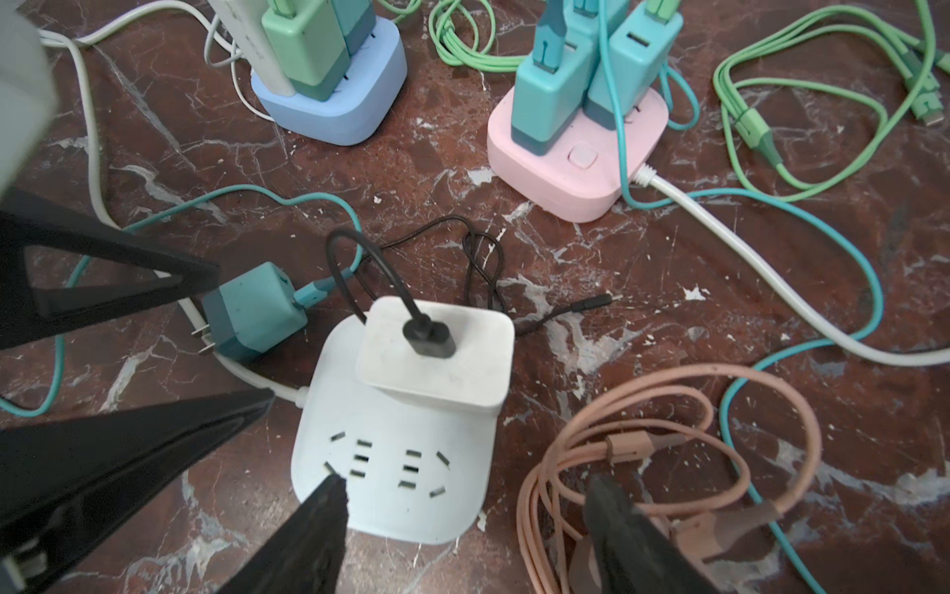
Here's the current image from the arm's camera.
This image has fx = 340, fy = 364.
what's the side-to-side gap from the fingers to the pink socket block at column 569, row 180
I need it in centimeters.

right: 6.7 centimetres

My fingers vs the teal plug at column 552, row 27: how far apart, left to right? I need it in centimeters.

right: 4.3 centimetres

How far apart sideways are the gripper tips and the pale blue socket block at column 341, row 120, and in what direction? I need it in centimeters.

left: 8.2 centimetres

End effector frame, image vertical: up or down toward the pale blue socket block at column 341, row 120?

up

How far must the jaws travel forward to reach the level of the teal plug at column 552, row 27? I need it in centimeters.

12.5 centimetres

What depth would a depth sensor at the camera report for the pale blue socket block at column 341, row 120? I need it in centimeters.

23.6 centimetres

